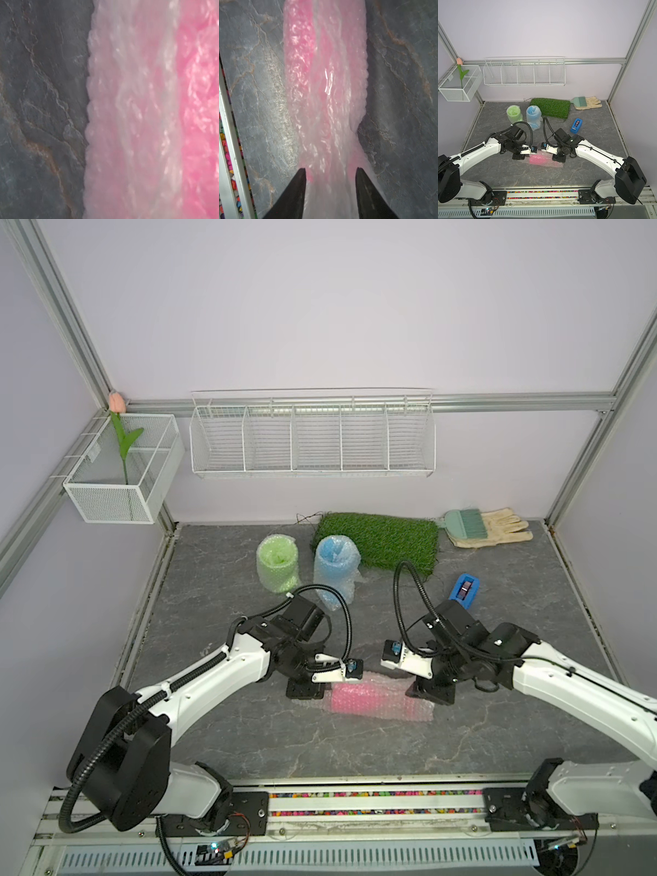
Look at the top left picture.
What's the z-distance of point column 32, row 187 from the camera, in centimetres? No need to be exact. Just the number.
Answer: 20
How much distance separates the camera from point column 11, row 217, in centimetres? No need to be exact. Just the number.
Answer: 21
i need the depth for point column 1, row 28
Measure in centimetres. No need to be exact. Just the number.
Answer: 22
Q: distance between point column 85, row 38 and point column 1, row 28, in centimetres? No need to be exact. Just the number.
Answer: 7
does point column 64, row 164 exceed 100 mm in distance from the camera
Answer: Yes.
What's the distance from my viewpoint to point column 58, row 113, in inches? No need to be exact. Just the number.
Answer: 8
